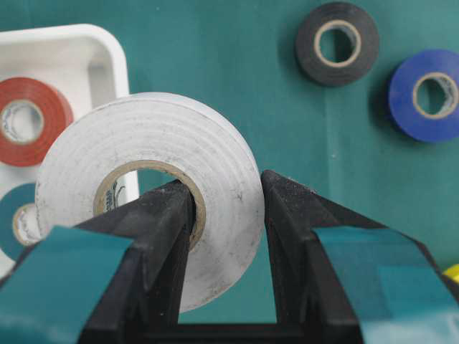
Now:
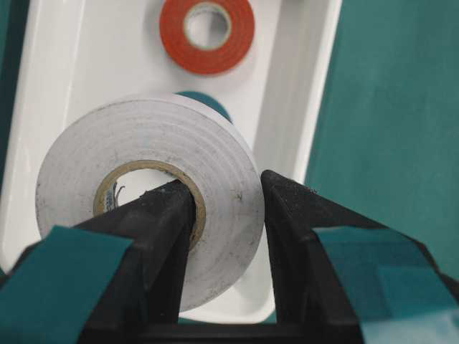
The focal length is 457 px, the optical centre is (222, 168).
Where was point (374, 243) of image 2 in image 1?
on the gripper
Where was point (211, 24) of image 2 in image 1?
[32, 116]
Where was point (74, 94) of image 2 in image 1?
out of view
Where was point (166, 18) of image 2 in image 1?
out of view
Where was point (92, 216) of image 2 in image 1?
moved
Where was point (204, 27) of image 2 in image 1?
[27, 120]
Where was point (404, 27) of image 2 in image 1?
[208, 71]
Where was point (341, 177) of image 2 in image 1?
hidden
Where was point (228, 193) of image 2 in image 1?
moved
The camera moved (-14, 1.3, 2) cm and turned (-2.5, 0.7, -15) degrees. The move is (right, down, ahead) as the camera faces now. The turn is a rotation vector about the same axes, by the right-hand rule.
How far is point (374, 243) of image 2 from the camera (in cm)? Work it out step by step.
In image 1: it moves with the camera, so can't triangulate
Estimated depth: about 9.4 cm
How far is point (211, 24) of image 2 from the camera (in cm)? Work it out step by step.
In image 1: (32, 116)
Lens distortion: small
Corrected for the turn = (32, 116) rotated by (2.5, -0.7, 15) degrees = (47, 47)
Disparity in x = 47 - 211 = -164 px
Pixels from centre = 47 - 222 = -175 px
Depth = (focal length * move right - pixels from centre * move ahead) / disparity = (457 * (-14) - (-175) * 2) / (-164) = (-6398 - (-350)) / (-164) = -6048 / (-164) = 36.9 cm
